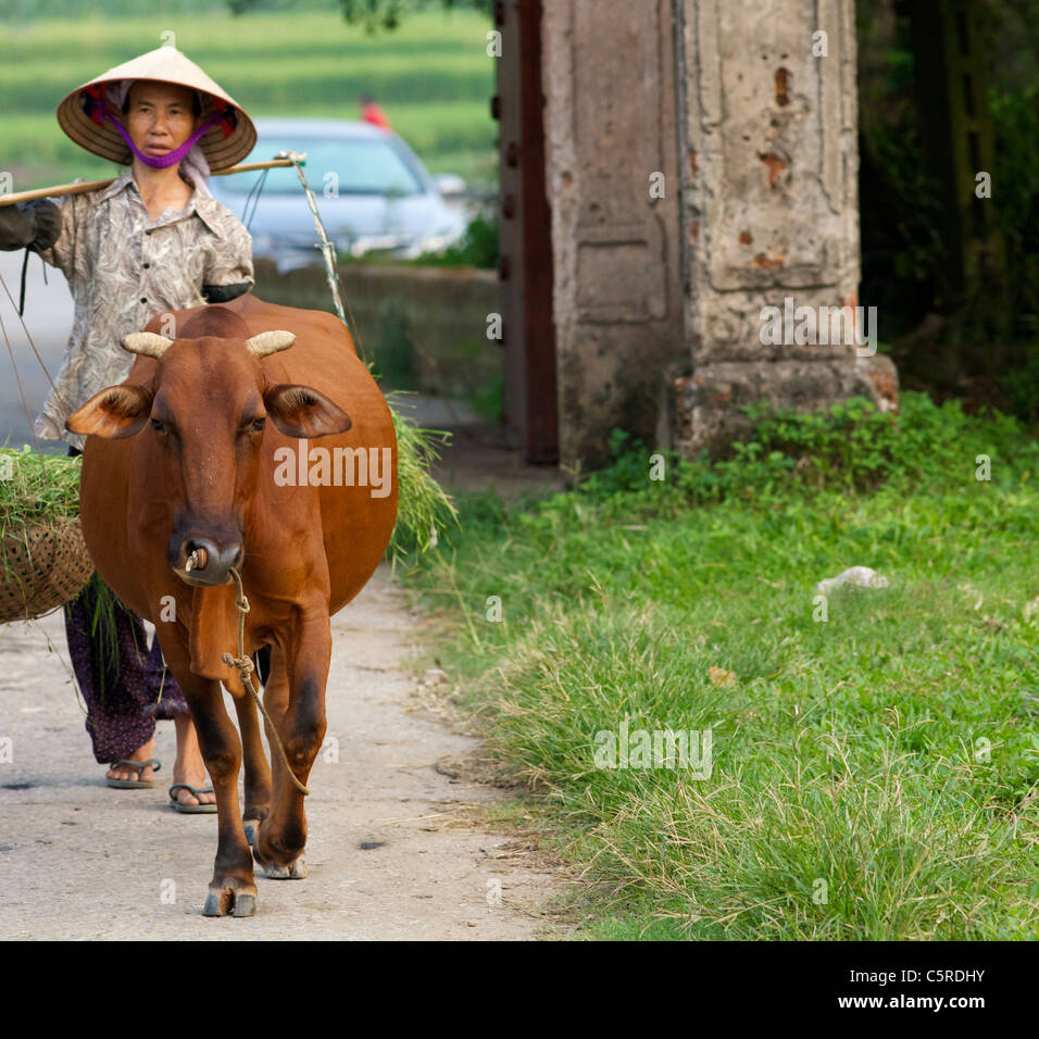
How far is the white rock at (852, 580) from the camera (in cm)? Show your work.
Edge pixels: (816, 587), (888, 578)
True size ≈ 25.1 cm
Size in the image = √((888 - 816)² + (587 - 578)²) = 73 px
Focal length ≈ 3780 px
Depth = focal length × true size / size in the image = 3780 × 25.1 / 73 = 1299.7 cm
